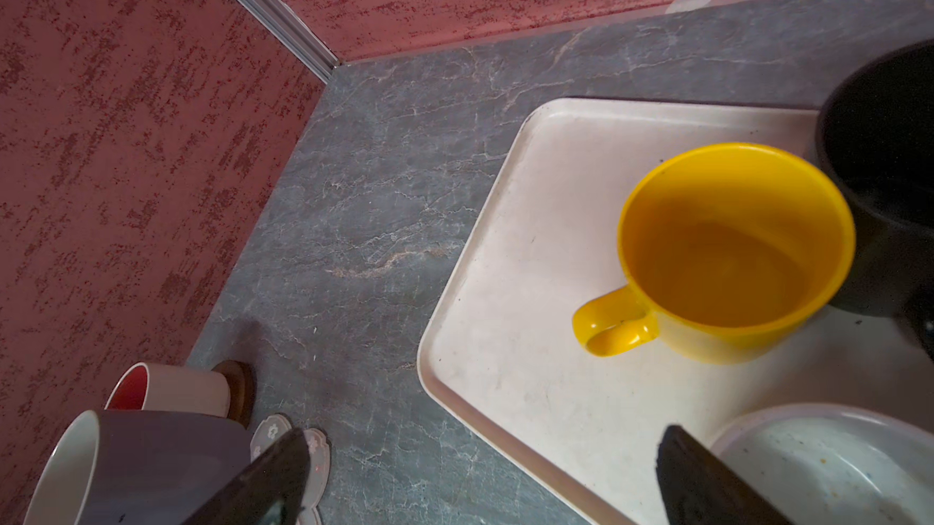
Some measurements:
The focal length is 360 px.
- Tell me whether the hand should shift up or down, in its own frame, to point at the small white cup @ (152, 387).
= Down.
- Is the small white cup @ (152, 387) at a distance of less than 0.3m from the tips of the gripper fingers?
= No.
